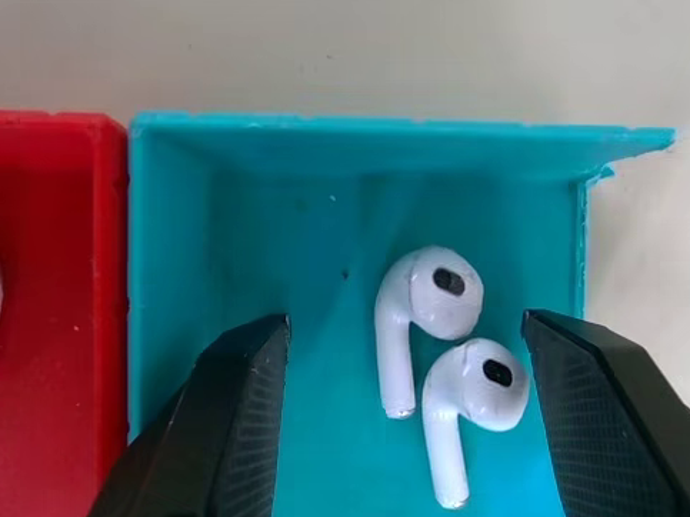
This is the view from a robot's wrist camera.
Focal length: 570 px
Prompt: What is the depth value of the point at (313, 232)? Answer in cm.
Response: Roughly 11.0 centimetres from the viewpoint.

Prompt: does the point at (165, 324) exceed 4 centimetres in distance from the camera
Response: yes

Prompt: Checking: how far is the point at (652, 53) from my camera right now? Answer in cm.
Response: 11.1 centimetres, roughly.

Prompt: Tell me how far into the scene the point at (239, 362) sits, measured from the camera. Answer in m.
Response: 0.077 metres or so.

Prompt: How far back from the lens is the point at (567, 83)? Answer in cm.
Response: Estimated at 11.1 centimetres.

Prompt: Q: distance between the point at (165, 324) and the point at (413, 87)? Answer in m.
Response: I'd say 0.064 metres.

